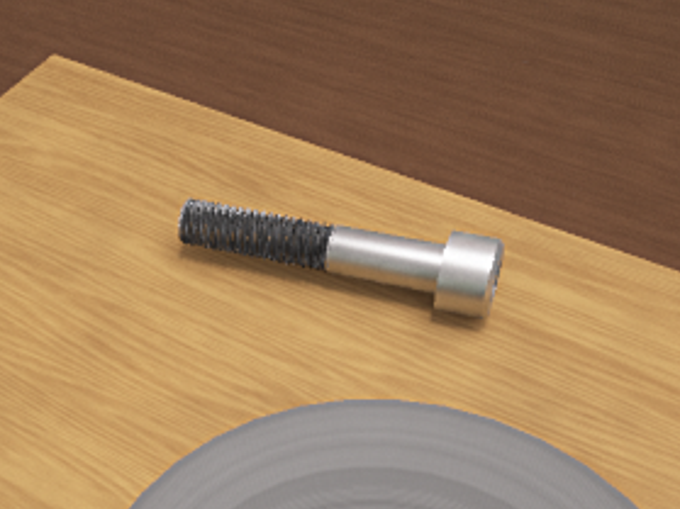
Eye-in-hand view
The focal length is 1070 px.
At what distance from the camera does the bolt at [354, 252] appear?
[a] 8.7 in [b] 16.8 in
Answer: b
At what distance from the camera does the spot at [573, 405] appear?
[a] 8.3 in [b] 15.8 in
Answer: b
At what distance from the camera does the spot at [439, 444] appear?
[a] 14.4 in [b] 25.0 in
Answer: a
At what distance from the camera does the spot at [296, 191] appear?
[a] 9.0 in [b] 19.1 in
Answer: b
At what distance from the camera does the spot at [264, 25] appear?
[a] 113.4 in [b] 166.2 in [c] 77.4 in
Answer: c
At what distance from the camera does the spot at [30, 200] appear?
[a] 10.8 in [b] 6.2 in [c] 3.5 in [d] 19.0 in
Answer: d
